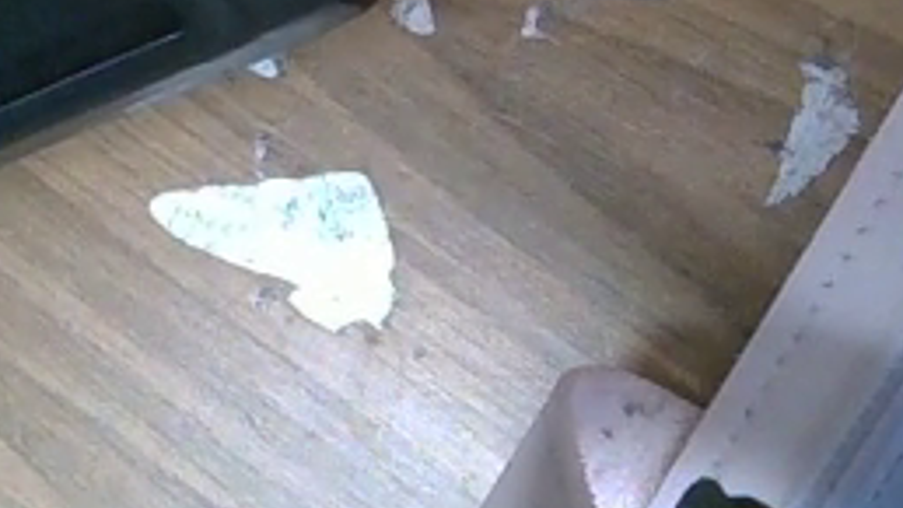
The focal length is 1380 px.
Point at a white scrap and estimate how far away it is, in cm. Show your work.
Location: (827, 120)
Opposite edges: (806, 186), (838, 68)
Apparent span = √((838 - 806)² + (186 - 68)²) = 122 px
Actual span ≈ 1.2 cm
Depth = focal length · actual span / apparent span = 1380 · 1.2 / 122 = 13.6 cm
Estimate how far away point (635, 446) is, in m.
0.140
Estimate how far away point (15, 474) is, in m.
0.185
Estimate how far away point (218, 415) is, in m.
0.168
